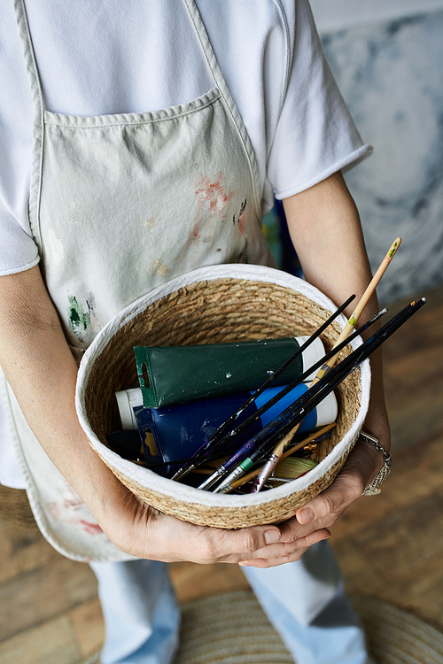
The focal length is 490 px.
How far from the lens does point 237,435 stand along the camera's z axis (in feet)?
1.45

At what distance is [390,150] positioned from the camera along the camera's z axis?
1159 mm

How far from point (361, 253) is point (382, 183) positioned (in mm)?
759

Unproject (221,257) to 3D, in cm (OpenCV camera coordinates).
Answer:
(0, -8, 53)

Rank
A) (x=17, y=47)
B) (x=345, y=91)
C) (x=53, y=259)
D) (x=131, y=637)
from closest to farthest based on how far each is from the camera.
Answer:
(x=17, y=47) → (x=53, y=259) → (x=131, y=637) → (x=345, y=91)

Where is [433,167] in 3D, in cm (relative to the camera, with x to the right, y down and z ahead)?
(53, -41, 124)

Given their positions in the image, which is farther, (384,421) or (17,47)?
(384,421)

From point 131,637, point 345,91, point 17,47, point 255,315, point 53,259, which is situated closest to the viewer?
point 17,47

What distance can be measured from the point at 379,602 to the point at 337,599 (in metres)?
0.20

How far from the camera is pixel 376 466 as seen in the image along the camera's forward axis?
470mm

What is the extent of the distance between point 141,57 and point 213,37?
68 mm

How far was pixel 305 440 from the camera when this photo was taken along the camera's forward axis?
0.47 m

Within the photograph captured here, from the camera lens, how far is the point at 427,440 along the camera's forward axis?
1.17 m

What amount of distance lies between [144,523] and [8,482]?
11.4 inches

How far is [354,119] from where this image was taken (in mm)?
1071

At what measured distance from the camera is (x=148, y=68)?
0.42 meters

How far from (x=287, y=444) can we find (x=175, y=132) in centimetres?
29

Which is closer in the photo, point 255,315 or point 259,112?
point 259,112

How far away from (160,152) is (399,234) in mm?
1025

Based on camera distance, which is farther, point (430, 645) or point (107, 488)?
point (430, 645)

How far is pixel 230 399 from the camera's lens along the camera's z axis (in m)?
0.48

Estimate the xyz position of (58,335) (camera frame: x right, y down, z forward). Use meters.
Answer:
(-0.15, 0.00, 0.47)

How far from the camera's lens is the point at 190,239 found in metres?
0.49
